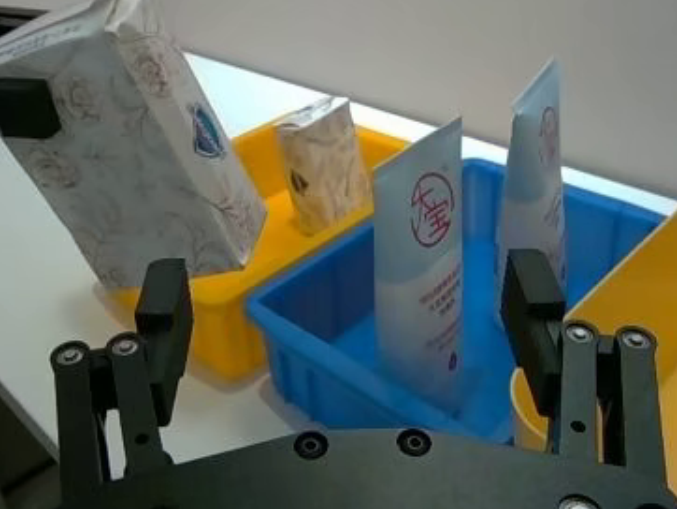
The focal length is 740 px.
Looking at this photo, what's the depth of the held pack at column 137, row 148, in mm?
Approx. 245 mm
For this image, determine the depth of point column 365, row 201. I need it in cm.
Approx. 58.5 cm
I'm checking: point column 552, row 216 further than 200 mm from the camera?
Yep
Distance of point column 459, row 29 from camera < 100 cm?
Yep
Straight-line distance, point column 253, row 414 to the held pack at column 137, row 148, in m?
Approx. 0.252 m
